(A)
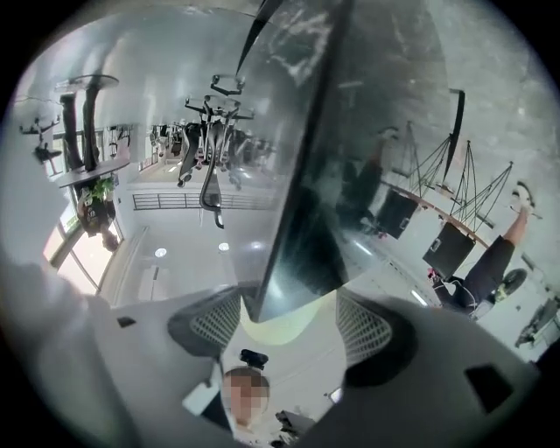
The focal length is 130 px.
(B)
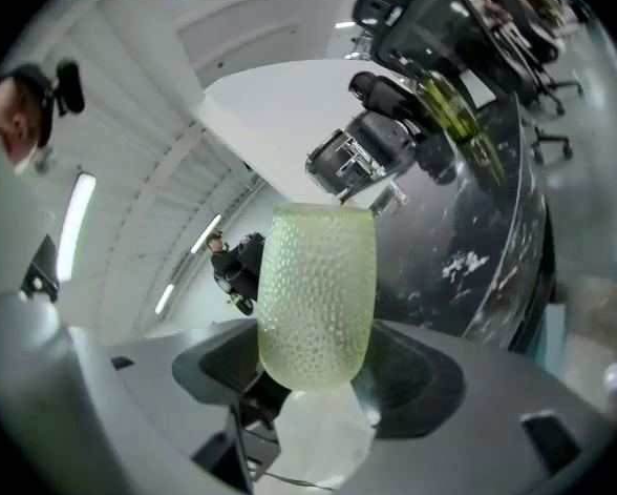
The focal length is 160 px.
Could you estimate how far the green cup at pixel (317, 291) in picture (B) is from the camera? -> The z-distance from the camera to the green cup at pixel (317, 291) in picture (B) is 0.07 metres.
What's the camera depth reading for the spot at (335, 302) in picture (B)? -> The range from the camera to the spot at (335, 302) in picture (B) is 0.07 metres.
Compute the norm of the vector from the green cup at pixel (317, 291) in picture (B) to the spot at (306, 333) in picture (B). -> Straight-line distance, the green cup at pixel (317, 291) in picture (B) to the spot at (306, 333) in picture (B): 0.02 metres.
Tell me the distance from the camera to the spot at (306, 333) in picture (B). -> The range from the camera to the spot at (306, 333) in picture (B) is 0.07 metres.
